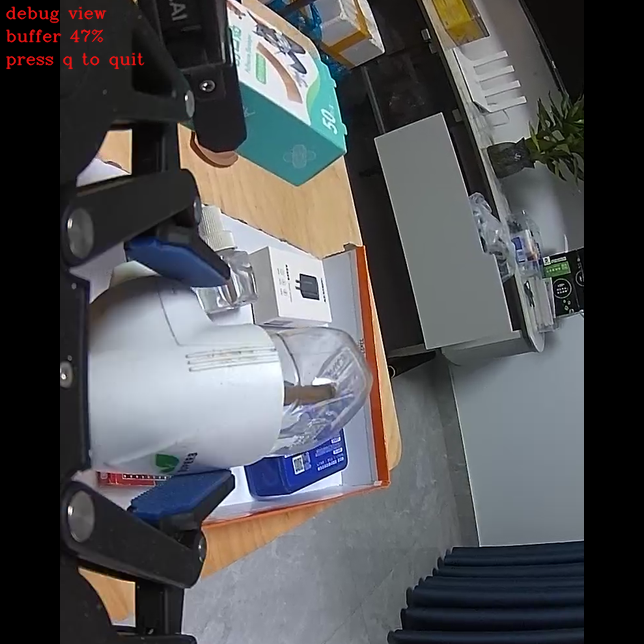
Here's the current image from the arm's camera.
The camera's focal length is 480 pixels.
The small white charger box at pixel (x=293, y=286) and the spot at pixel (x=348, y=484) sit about 17.4 cm from each other.
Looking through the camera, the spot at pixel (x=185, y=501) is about 9.8 cm away.
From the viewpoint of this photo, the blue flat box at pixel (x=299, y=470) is 32.8 cm away.
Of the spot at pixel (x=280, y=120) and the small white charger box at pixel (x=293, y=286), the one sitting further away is the small white charger box at pixel (x=293, y=286).
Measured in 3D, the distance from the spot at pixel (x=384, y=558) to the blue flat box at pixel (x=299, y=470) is 103.5 cm.
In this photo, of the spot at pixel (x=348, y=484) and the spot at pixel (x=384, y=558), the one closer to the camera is the spot at pixel (x=348, y=484).
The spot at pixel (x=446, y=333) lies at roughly 120.9 cm from the camera.
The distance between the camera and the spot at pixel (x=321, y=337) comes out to 14.6 cm.
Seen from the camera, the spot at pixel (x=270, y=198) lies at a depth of 44.1 cm.
